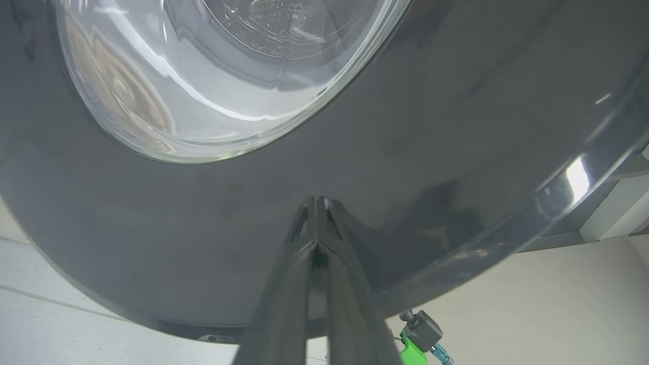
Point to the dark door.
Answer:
(456, 127)

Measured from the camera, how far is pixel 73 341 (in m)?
0.395

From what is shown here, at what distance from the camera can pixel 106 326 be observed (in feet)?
1.475

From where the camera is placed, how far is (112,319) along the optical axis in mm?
464

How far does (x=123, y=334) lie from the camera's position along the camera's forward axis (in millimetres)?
474

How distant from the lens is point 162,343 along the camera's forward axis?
0.545 m

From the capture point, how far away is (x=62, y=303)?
394mm
